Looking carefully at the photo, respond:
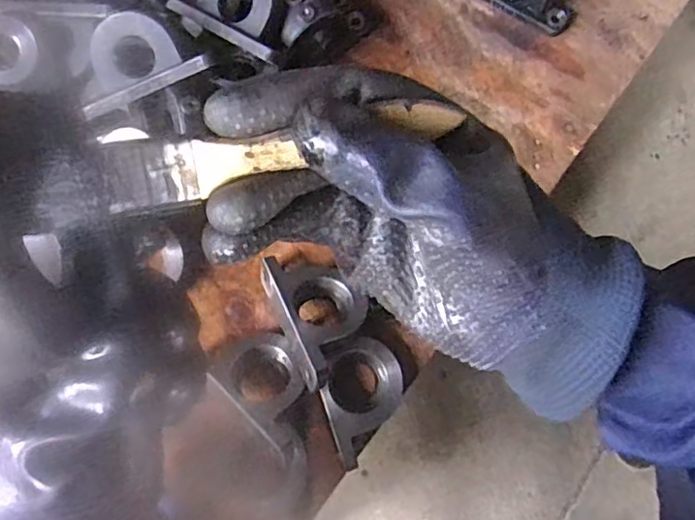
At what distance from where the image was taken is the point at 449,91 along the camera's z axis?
2.386ft

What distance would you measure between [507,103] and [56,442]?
25.12 inches

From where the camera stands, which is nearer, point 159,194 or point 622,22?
point 159,194

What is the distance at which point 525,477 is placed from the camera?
739 mm

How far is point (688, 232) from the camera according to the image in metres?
0.793

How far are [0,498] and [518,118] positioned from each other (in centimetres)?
64.6

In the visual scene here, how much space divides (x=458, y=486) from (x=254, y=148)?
660 mm

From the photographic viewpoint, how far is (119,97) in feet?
2.065

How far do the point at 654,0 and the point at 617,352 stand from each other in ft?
2.281

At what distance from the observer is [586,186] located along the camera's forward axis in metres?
0.809

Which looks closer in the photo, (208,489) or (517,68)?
(208,489)

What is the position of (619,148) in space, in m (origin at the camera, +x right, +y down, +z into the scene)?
(0.372, -0.154, 0.807)

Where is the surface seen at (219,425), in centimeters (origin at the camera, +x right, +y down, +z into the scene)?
(-12.7, 16.3, 62.9)

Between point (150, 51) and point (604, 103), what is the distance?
525 mm

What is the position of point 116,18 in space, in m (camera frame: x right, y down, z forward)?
(-0.237, -0.249, 0.606)

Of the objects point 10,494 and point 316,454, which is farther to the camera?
point 316,454

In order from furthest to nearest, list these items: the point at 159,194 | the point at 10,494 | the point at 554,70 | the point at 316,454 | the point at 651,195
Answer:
the point at 651,195 → the point at 554,70 → the point at 316,454 → the point at 10,494 → the point at 159,194

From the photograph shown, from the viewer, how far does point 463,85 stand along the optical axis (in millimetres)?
727

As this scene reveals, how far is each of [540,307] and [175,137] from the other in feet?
1.733

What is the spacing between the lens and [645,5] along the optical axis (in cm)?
72.8

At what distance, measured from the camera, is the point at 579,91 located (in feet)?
2.350

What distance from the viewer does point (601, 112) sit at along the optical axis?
709mm

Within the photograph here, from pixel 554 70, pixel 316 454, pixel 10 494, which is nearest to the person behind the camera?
pixel 10 494
